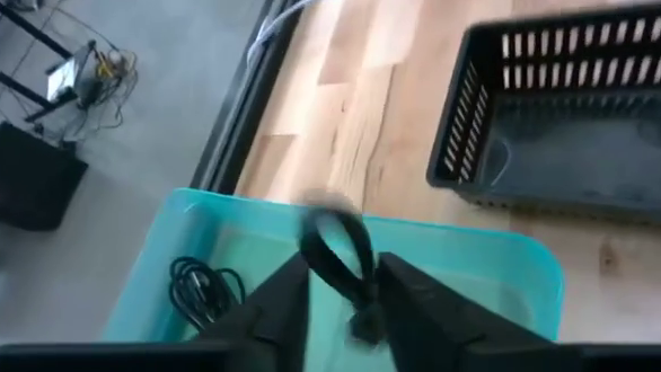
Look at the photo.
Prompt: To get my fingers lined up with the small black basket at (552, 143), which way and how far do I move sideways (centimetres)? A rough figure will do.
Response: right 13 cm

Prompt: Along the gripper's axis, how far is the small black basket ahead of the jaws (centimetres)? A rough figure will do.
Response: 12 cm

